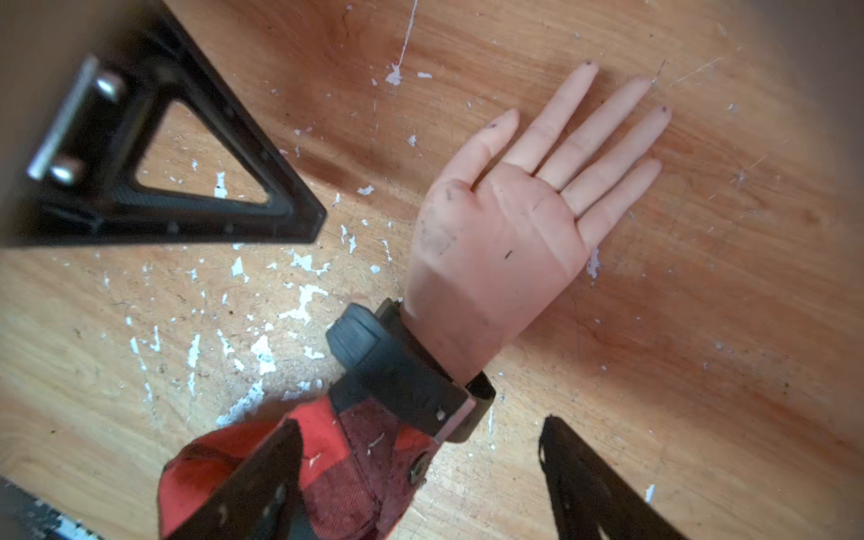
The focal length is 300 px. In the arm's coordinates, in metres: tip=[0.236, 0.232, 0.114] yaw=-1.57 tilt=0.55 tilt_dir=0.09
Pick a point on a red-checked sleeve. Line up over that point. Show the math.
Red-checked sleeve: at (367, 456)
Going straight down, the gripper lands at: (427, 407)
Error right in the picture ≈ -0.025 m
Error up in the picture ≈ -0.022 m
Picture right, in the arm's axes = (cos(yaw), sin(yaw)) = (cos(-1.57), sin(-1.57)) = (0.001, -1.000)
Picture up, in the arm's axes = (-sin(yaw), cos(yaw)) = (1.000, 0.001)
Move = error right × picture right + error up × picture up = -0.025 × (0.001, -1.000) + (-0.022) × (1.000, 0.001) = (-0.022, 0.025) m
New position = tip + move = (0.236, 0.232) + (-0.022, 0.025) = (0.214, 0.257) m
Distance to move = √((-0.022)² + 0.025²) = 0.033 m
Lined up to begin with (within 0.02 m)? 0.033 ≥ 0.02, so no
